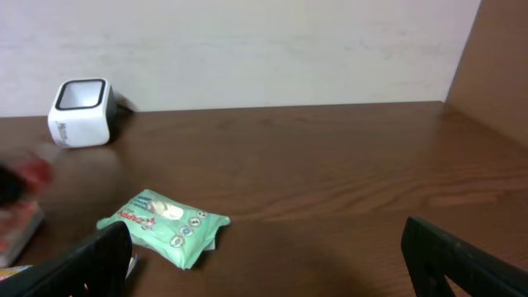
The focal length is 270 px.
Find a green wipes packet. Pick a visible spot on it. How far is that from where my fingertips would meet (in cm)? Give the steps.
Where the fingertips would meet: at (261, 245), depth: about 9.5 cm
Green wipes packet: at (165, 224), depth: about 26.9 cm
Ahead = object depth - fingertip depth = 26.9 - 9.5 = 17.4 cm
Right of the fingertips: about -9.7 cm
Down from the fingertips: about 4.3 cm
Straight-line distance = sqrt(ahead^2 + right^2 + down^2) = sqrt(17.4^2 + (-9.7)^2 + 4.3^2) = 20.4 cm
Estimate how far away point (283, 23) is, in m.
0.506
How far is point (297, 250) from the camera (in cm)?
28.1
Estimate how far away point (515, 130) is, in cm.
47.2
